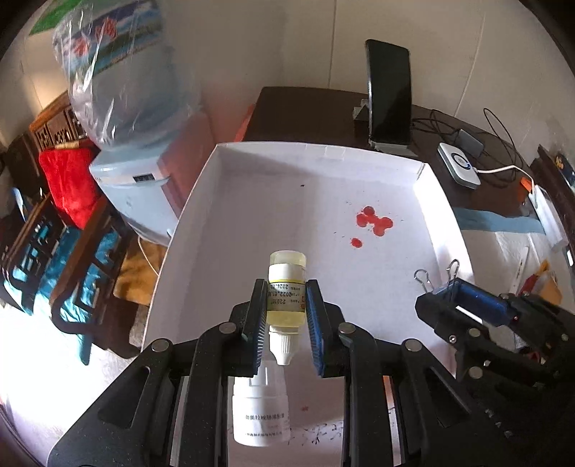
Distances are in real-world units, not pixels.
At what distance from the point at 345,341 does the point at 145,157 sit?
0.46 m

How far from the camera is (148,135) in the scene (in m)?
0.35

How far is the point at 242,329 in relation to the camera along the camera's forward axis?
0.262ft

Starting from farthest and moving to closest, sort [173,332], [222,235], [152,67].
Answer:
[152,67] > [222,235] > [173,332]

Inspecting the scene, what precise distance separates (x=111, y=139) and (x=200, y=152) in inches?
9.27

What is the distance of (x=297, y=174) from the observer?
24.7cm

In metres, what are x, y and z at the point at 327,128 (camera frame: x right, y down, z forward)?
(0.067, -0.168, 0.316)

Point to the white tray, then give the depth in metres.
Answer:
(201, 200), 0.197 metres

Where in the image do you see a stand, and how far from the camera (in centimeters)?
(392, 148), 27.4 centimeters

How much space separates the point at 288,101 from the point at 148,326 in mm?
421

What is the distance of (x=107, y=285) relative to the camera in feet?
1.79

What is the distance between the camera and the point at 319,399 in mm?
128

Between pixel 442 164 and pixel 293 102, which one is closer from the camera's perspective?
pixel 442 164

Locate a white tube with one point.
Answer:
[259,413]

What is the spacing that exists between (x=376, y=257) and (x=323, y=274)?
0.178ft

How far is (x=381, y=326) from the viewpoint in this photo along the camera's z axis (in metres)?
0.16

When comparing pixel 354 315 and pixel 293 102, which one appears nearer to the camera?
pixel 354 315

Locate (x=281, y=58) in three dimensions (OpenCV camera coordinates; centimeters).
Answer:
(-0.8, -41.7, 39.9)

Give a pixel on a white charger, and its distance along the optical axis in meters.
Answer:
(459, 169), 0.254 meters

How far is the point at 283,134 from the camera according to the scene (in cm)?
30.6

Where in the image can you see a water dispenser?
[133, 108]

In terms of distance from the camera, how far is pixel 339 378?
0.448ft
